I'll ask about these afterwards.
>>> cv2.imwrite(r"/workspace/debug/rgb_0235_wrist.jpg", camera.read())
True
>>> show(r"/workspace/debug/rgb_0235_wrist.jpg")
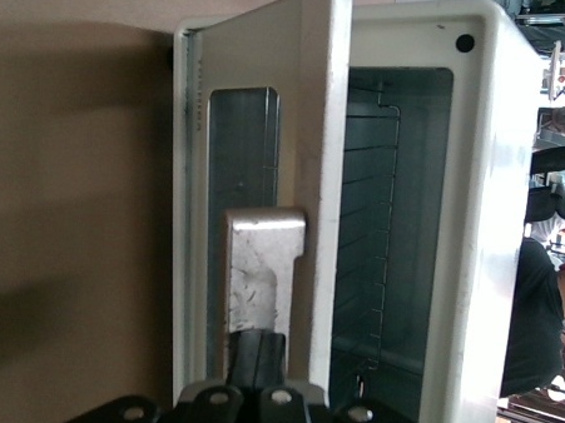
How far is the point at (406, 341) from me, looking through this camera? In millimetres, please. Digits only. 460
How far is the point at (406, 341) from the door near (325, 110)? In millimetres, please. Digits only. 360
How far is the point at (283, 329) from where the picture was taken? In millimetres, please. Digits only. 159
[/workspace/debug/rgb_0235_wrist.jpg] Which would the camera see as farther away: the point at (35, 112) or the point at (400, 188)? point at (400, 188)
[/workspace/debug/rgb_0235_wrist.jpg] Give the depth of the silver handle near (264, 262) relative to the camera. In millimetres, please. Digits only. 154
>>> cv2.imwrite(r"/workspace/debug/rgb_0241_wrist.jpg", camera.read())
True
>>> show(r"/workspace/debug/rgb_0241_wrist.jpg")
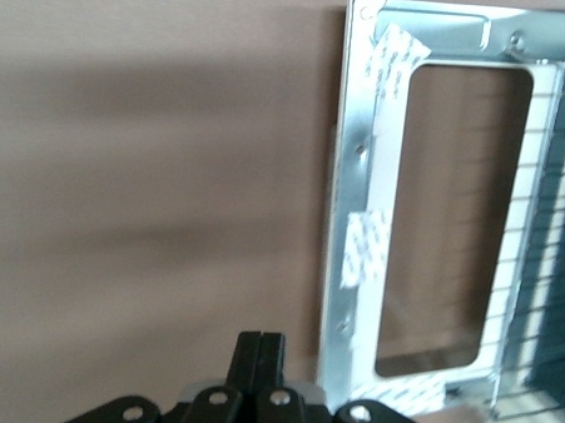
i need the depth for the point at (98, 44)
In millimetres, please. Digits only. 260
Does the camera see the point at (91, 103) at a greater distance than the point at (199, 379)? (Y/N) N.
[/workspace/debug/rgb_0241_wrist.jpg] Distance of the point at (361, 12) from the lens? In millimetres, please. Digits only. 250
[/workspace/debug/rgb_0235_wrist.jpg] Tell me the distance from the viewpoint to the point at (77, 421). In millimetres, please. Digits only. 103
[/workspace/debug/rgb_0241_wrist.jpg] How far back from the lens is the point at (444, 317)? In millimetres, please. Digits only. 399
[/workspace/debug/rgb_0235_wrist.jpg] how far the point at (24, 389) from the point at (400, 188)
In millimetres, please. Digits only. 321
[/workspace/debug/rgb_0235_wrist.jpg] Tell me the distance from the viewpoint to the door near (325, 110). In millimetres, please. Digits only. 153
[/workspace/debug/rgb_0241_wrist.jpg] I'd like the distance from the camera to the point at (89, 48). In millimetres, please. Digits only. 259
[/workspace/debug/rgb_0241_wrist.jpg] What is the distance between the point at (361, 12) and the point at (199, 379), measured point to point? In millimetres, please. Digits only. 270
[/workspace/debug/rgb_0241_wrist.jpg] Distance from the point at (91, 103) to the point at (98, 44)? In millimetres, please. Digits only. 32
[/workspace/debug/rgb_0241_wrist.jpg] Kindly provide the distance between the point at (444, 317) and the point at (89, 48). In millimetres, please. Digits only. 327
